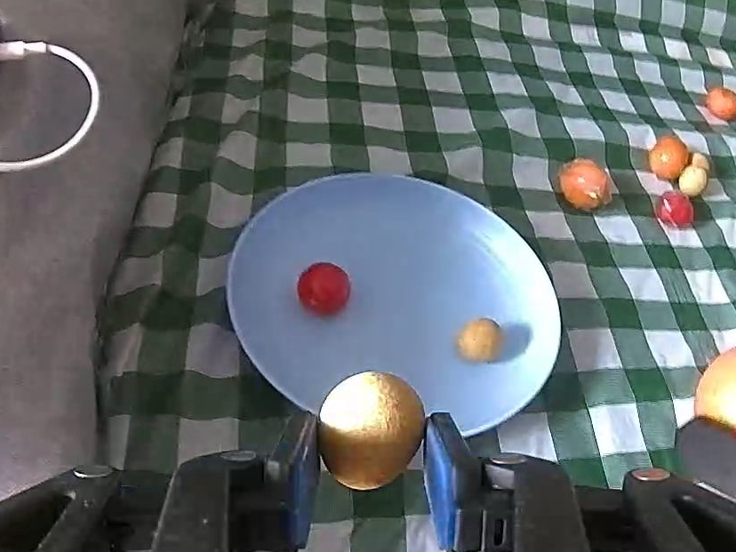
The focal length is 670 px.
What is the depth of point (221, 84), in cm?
53.1
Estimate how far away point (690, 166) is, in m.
0.533
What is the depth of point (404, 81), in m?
0.573
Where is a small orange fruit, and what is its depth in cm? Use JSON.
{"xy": [669, 156], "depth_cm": 53.4}
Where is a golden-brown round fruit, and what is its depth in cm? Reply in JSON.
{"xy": [372, 431], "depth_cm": 12.8}
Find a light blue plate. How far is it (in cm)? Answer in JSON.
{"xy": [394, 227], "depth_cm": 44.1}
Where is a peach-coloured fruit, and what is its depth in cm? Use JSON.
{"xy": [585, 184], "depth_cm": 49.3}
